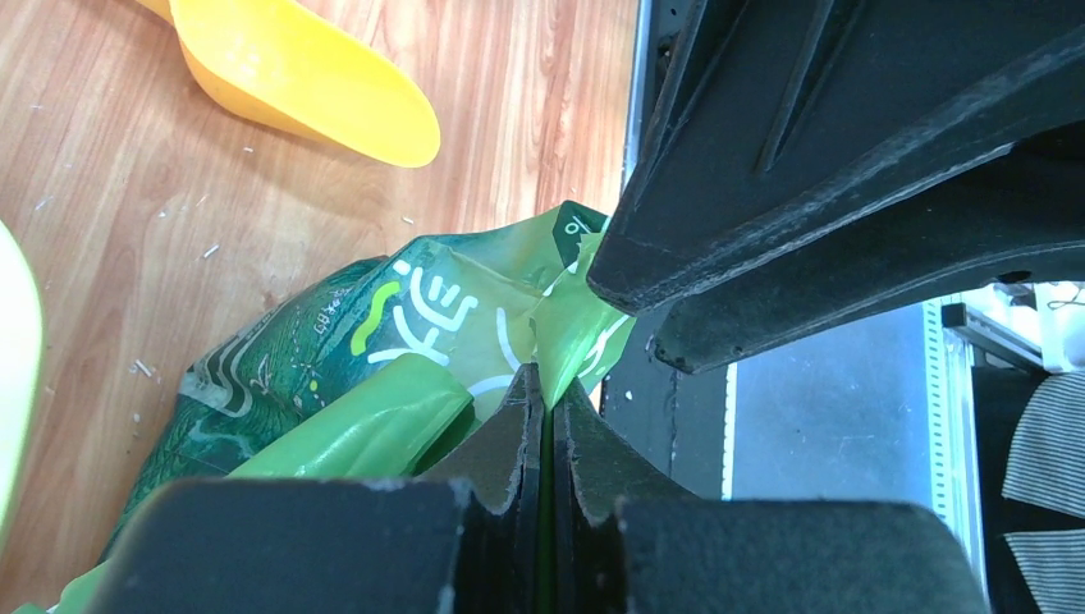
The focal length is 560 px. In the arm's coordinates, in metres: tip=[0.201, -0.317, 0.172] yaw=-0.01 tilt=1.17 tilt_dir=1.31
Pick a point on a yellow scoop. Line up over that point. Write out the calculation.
Yellow scoop: pixel (280, 67)
Where the gripper would land: (547, 377)
Gap right in the picture ≈ -0.069 m
Gap up in the picture ≈ 0.153 m
Picture right, in the arm's axes = (cos(yaw), sin(yaw)) = (cos(-0.01), sin(-0.01)) = (1.000, -0.010)
Picture up, in the arm's axes = (-sin(yaw), cos(yaw)) = (0.010, 1.000)
Move = gap right × picture right + gap up × picture up = -0.069 × (1.000, -0.010) + 0.153 × (0.010, 1.000) = (-0.067, 0.154) m
Goal = tip + move = (0.201, -0.317) + (-0.067, 0.154) = (0.134, -0.163) m
Distance to move = √((-0.067)² + 0.154²) = 0.168 m
Lined up already (within 0.02 m)? 0.168 ≥ 0.02, so no
